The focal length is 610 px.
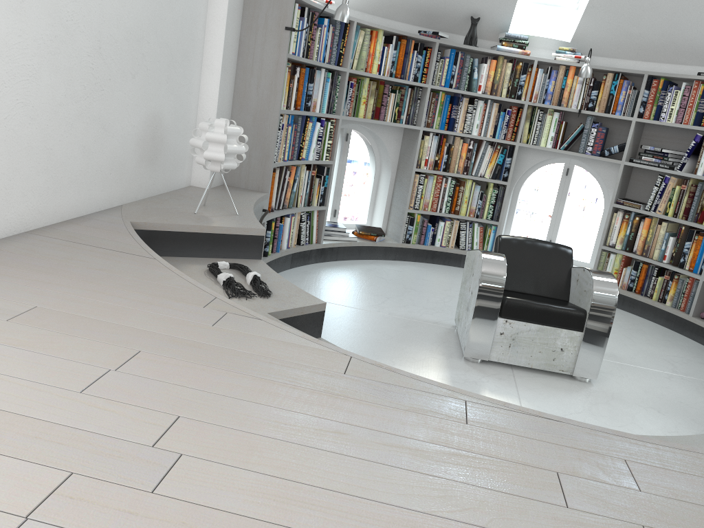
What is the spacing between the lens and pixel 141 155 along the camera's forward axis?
11.1 feet

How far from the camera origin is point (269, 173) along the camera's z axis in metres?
4.31

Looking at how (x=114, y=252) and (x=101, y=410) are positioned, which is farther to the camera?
(x=114, y=252)

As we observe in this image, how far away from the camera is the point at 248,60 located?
4.17 m

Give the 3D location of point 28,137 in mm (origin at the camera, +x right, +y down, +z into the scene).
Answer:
(-1295, -435, 2441)

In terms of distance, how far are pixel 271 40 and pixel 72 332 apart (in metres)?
2.92

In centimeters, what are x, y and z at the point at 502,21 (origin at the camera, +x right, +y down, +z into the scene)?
(137, -204, 556)

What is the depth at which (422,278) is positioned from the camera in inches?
212

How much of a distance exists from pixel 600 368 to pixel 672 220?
1830mm

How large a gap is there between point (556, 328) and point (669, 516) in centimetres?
240

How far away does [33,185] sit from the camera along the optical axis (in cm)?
253

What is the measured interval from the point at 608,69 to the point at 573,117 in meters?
0.59

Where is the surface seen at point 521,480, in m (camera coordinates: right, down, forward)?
(0.38, 0.52, 1.35)

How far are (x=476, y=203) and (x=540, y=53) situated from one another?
156 cm

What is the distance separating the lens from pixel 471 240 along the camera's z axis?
5980 mm

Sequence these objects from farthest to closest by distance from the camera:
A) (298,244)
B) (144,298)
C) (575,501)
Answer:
1. (298,244)
2. (144,298)
3. (575,501)

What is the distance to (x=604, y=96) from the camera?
5.40m

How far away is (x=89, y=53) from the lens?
273 cm

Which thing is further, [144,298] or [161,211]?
[161,211]

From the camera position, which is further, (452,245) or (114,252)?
(452,245)

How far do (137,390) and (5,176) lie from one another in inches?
53.7

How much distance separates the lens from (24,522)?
1.00 meters

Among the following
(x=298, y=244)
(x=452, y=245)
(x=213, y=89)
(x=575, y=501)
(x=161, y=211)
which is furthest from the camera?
(x=452, y=245)
